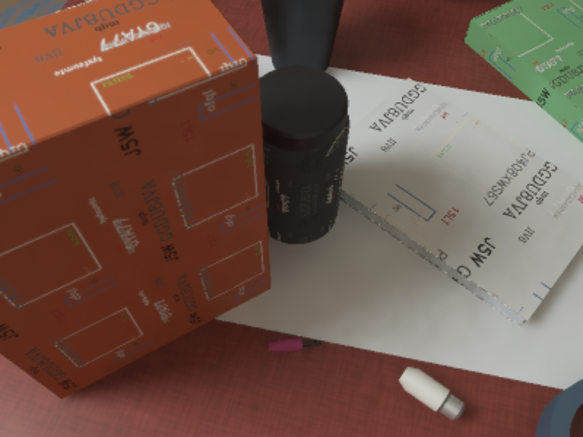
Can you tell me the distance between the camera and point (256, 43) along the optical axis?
564mm

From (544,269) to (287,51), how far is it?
28.8 centimetres

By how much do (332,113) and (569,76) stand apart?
290 mm

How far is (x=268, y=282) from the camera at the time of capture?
0.400 meters

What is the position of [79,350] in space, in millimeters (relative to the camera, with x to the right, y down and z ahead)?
(-127, 80, 330)

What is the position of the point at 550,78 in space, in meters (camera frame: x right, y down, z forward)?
(0.236, -0.127, 0.503)

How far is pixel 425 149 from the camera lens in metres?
0.471

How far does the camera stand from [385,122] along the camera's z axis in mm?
488

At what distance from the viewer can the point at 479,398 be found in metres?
0.366

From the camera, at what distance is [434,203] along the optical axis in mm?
439

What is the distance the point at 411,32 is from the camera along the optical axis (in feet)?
1.888

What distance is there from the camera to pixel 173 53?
9.17 inches

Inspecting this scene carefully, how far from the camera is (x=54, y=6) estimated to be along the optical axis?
1.881 meters

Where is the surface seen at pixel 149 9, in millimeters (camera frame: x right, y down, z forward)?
(-61, -90, 248)
